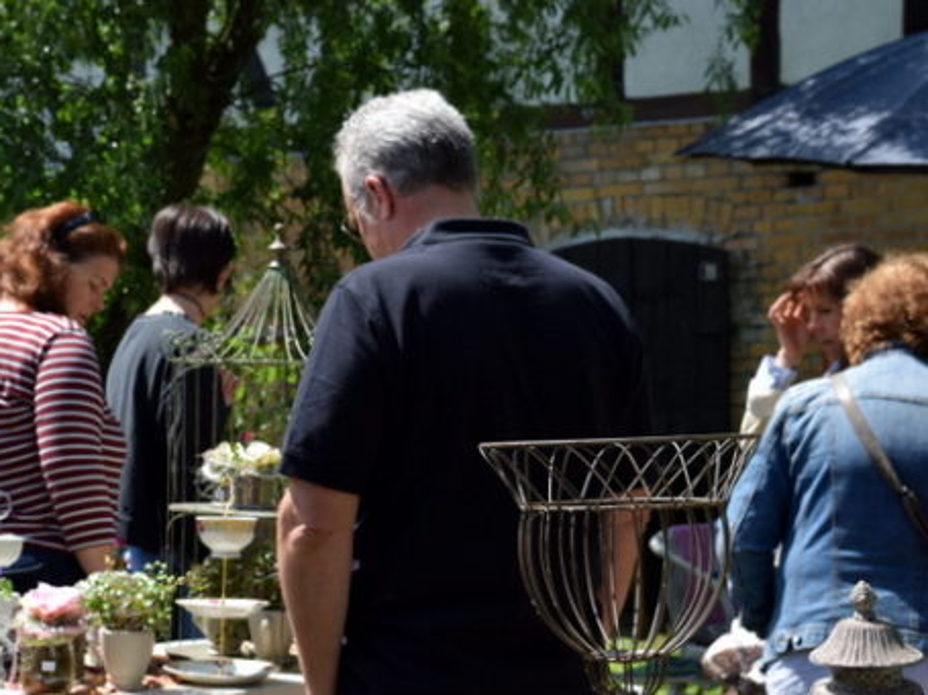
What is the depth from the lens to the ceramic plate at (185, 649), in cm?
668.3
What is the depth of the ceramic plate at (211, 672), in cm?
626.4
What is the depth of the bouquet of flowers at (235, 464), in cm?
677.2
